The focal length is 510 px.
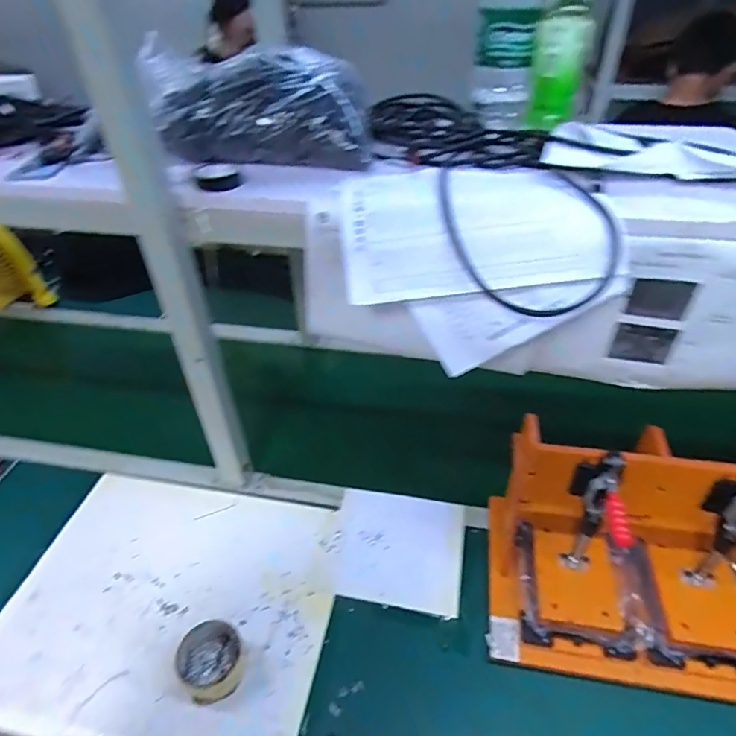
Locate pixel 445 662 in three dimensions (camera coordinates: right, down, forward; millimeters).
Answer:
(105, 401, 693)

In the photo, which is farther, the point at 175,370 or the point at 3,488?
the point at 175,370

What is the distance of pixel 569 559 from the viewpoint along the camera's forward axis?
0.73m

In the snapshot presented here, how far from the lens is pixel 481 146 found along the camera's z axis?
27.75 inches

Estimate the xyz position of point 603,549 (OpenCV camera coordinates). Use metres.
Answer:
(0.344, 0.266, 0.745)

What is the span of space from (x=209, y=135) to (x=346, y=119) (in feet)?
0.60

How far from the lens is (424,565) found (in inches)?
31.36

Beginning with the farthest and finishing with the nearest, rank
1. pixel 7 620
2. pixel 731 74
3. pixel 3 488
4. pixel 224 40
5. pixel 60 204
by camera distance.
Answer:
pixel 731 74 → pixel 224 40 → pixel 3 488 → pixel 7 620 → pixel 60 204

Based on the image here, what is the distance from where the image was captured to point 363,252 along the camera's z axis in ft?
1.90

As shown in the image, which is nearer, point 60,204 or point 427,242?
point 427,242

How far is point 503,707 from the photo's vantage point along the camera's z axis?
65.5 cm

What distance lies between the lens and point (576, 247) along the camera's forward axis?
55.3 cm

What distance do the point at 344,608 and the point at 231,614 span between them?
16.6cm

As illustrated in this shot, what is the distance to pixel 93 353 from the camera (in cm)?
134.3

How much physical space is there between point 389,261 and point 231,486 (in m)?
0.56

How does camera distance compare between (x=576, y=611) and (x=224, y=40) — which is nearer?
(x=576, y=611)

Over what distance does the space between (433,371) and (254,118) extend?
2.030 ft

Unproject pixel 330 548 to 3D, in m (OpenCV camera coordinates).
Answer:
(-0.061, 0.295, 0.831)

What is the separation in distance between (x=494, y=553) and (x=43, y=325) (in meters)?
1.30

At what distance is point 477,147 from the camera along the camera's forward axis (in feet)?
2.30

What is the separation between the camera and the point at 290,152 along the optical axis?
682 mm

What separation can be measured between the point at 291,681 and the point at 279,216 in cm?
60.4

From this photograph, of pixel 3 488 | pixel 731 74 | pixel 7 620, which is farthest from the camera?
pixel 731 74
